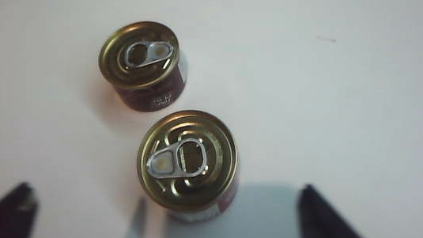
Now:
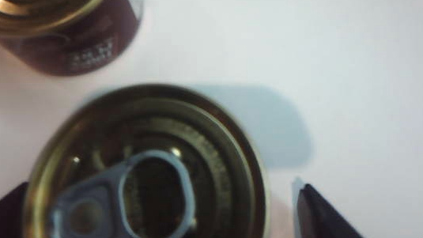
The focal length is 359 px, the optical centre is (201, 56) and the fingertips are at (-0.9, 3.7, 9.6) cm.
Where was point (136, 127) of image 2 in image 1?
[183, 128]
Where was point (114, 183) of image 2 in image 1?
[173, 151]
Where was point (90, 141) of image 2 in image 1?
[164, 134]
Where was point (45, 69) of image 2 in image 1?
[136, 107]
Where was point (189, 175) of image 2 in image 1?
[205, 149]
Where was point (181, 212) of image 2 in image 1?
[201, 163]
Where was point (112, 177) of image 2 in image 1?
[173, 148]
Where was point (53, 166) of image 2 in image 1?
[148, 143]
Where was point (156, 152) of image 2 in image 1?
[191, 139]
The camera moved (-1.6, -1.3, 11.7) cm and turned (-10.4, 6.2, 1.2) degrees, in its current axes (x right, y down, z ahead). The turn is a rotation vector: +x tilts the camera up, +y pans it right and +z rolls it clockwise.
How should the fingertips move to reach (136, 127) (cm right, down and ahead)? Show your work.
Match in image 1: (183, 128)
Lens distortion: small
Without the rotation = (183, 128) rotated by (10.4, -6.2, -1.2) degrees = (145, 63)
Shift in y = 63 − 127 = -64 px
Pixels from centre = 63 − 56 = 7 px
Depth = (focal length × move down − pixels from centre × move ahead) / shift = (359 × (-1.3) − 7 × 11.7) / (-64) = (-466.7 − 81.9) / (-64) = -548.6 / (-64) = 8.6 cm
Right of the camera = (x − centre x) × depth / focal length = (136 − 201) × 8.6 / 359 = -1.6 cm
Down from the camera = (y − centre y) × depth / focal length = (127 − 56) × 8.6 / 359 = 1.7 cm
From the fingertips = (right, down, depth) − fingertips = (-1.6, 1.7, 8.6) − (-0.9, 3.7, 9.6) = (-0.7, -2.0, -1.0) cm
Is that point where the fingertips would close? no
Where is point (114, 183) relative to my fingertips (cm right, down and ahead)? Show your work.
Match in image 1: (173, 151)
Lens distortion: small
Without the rotation = (173, 151) rotated by (10.4, -6.2, -1.2) degrees = (136, 85)
Shift in y = 85 − 183 = -98 px
Pixels from centre = 85 − 56 = 29 px
Depth = (focal length × move down − pixels from centre × move ahead) / shift = (359 × (-1.3) − 29 × 11.7) / (-98) = (-466.7 − 339.3) / (-98) = -806 / (-98) = 8.2 cm
Right of the camera = (x − centre x) × depth / focal length = (114 − 201) × 8.2 / 359 = -2.0 cm
Down from the camera = (y − centre y) × depth / focal length = (183 − 56) × 8.2 / 359 = 2.9 cm
From the fingertips = (right, down, depth) − fingertips = (-2.0, 2.9, 8.2) − (-0.9, 3.7, 9.6) = (-1.1, -0.8, -1.4) cm
Is that point where the fingertips would close? maybe
